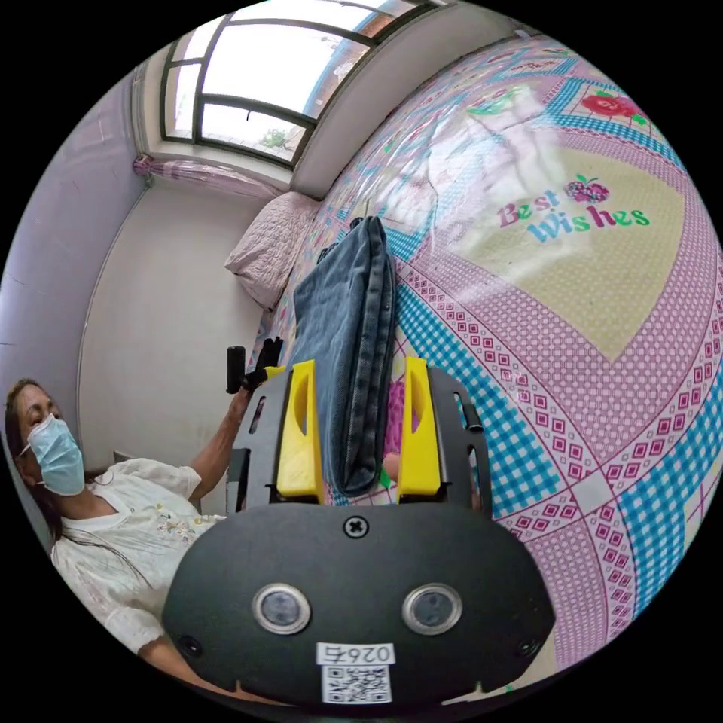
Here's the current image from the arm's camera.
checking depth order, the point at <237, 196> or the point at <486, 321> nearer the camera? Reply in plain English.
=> The point at <486, 321> is closest.
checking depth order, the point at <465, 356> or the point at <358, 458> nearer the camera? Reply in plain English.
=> The point at <465, 356> is closest.
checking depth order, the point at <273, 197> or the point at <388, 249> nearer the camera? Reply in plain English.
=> The point at <388, 249> is closest.
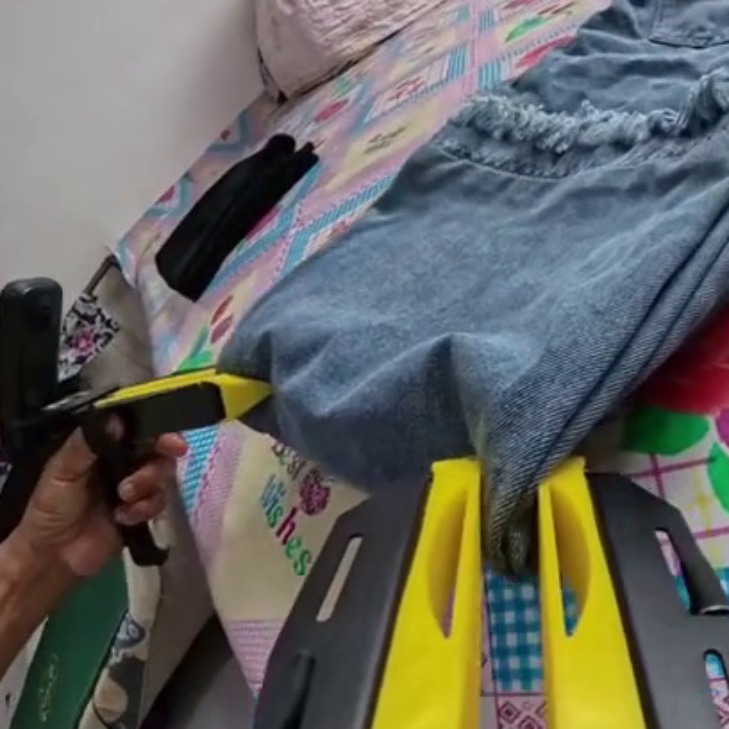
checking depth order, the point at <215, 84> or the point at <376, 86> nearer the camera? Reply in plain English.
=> The point at <376, 86> is closest.
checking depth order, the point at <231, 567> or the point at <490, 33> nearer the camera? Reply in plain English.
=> The point at <231, 567> is closest.
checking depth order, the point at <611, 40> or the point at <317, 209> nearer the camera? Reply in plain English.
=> The point at <611, 40> is closest.
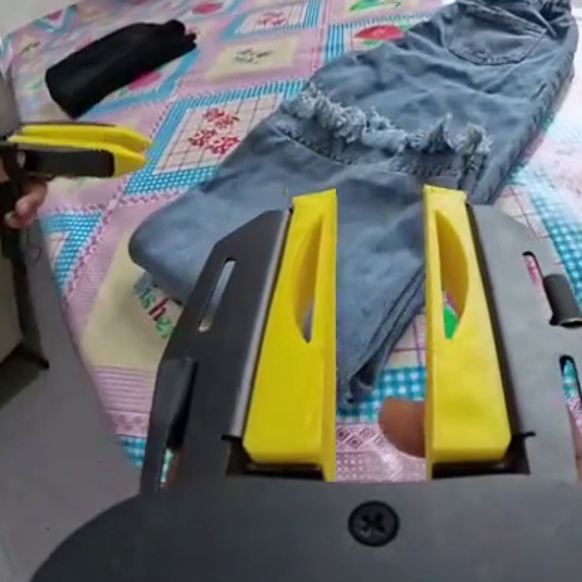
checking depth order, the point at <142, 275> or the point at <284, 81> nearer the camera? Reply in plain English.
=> The point at <142, 275> is closest.
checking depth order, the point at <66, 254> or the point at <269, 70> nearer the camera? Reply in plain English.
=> The point at <66, 254> is closest.
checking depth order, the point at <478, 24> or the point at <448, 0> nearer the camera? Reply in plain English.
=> The point at <478, 24> is closest.
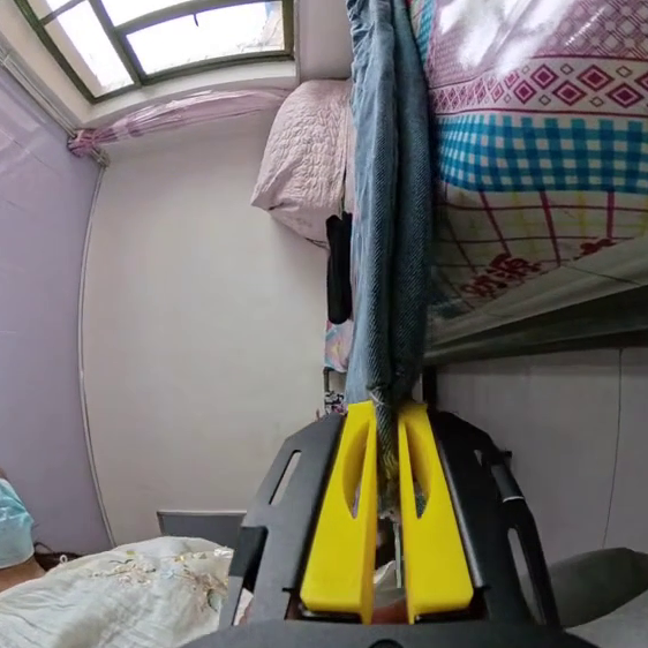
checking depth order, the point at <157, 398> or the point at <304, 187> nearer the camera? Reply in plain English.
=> The point at <304, 187> is closest.
